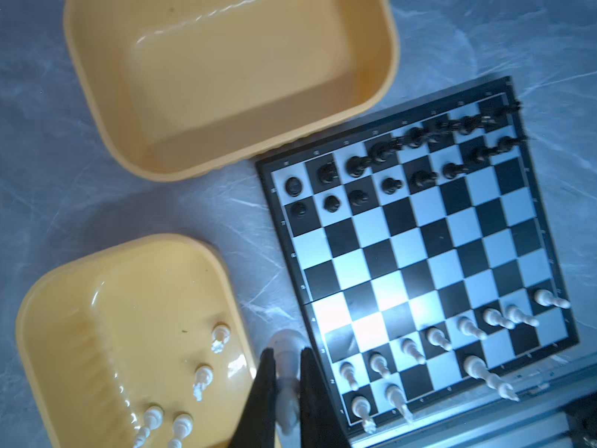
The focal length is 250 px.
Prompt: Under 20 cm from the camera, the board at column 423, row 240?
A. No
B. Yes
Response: A. No

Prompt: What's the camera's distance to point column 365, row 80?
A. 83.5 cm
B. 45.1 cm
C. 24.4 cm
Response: C. 24.4 cm

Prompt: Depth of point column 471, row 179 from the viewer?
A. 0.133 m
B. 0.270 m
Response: B. 0.270 m

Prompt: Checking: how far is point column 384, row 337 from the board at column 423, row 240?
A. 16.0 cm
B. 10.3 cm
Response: B. 10.3 cm

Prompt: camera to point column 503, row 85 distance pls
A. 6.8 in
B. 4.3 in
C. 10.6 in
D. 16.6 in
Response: C. 10.6 in

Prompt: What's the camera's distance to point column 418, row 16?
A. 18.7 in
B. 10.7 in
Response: B. 10.7 in

